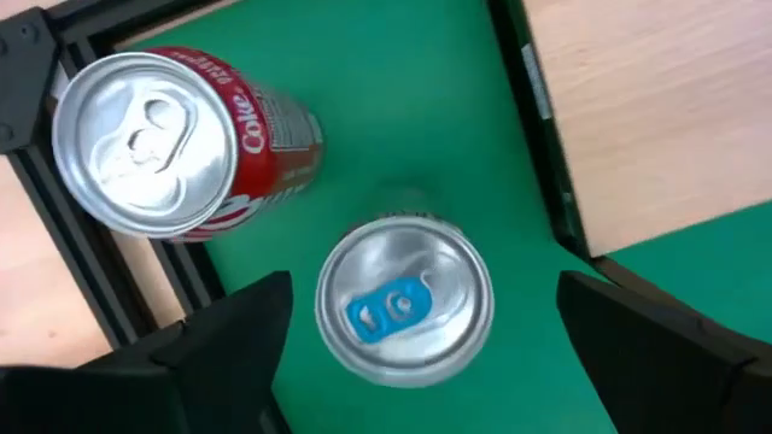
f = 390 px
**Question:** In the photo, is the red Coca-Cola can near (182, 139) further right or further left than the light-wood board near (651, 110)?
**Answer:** left

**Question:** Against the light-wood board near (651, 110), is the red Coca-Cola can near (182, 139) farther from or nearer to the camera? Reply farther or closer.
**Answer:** closer

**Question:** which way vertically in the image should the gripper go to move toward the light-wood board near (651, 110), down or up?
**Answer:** up

